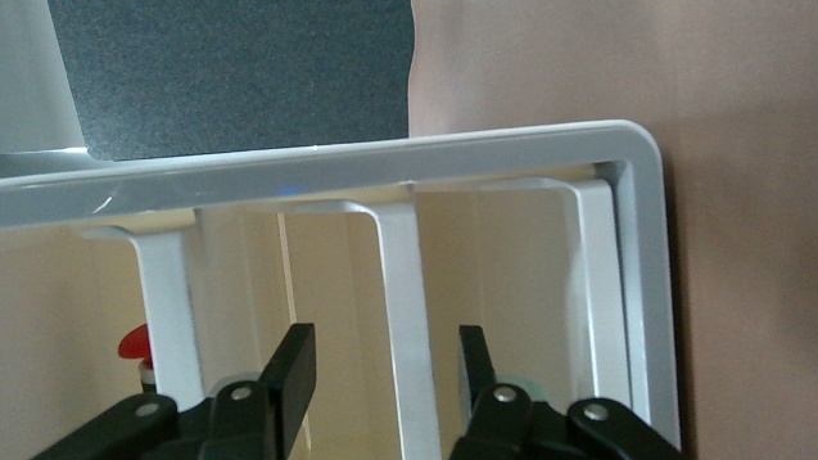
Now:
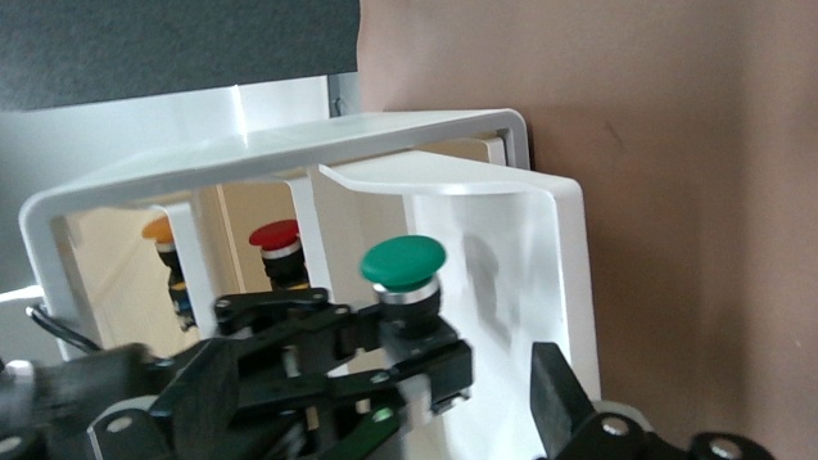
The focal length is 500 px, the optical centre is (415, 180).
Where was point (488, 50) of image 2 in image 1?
[581, 35]
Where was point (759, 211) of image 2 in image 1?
out of view
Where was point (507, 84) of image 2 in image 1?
[617, 86]
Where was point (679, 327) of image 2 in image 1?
out of view
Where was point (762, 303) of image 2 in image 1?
out of view
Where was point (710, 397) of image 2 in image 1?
out of view
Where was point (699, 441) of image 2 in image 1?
on the gripper
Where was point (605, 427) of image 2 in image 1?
on the gripper
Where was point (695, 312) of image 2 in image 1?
out of view
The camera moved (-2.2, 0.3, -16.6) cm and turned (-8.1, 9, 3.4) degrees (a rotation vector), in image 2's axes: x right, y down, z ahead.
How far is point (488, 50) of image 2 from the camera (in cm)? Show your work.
In image 1: (581, 35)
Lens distortion: small
With the camera's turn undone = (581, 35) rotated by (8.1, -9, -3.4) degrees = (493, -46)
Disparity in y = -46 − 50 = -96 px
Pixels from centre = -46 − 180 = -226 px
Depth = (focal length × move down − pixels from centre × move ahead) ÷ disparity = (500 × 0.3 − (-226) × (-16.6)) ÷ (-96) = (150 − 3751.6) ÷ (-96) = -3601.6 ÷ (-96) = 37.5 cm
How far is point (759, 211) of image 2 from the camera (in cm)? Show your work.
In image 1: out of view, so can't triangulate
Depth ≈ 19.8 cm
